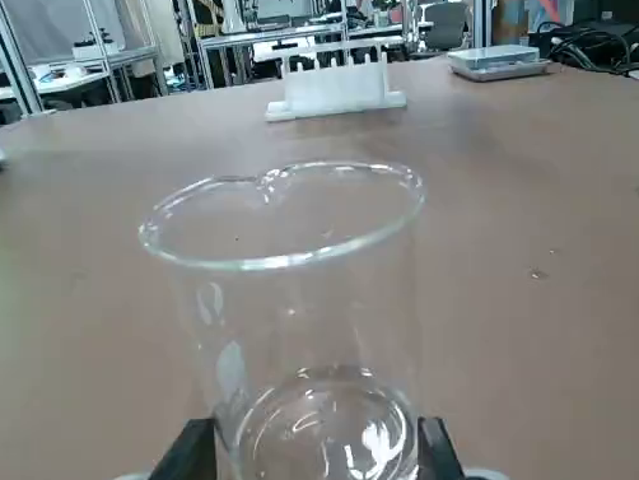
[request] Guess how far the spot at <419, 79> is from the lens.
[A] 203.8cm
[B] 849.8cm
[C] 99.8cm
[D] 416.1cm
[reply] [C] 99.8cm
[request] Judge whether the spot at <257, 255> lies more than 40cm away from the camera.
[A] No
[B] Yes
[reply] [A] No
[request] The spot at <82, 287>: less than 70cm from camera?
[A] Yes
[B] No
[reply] [A] Yes
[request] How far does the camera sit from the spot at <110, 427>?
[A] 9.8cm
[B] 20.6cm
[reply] [B] 20.6cm
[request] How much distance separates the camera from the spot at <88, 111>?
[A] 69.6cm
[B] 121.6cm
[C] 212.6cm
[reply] [B] 121.6cm
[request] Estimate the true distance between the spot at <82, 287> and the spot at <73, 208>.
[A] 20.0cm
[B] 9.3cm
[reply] [A] 20.0cm
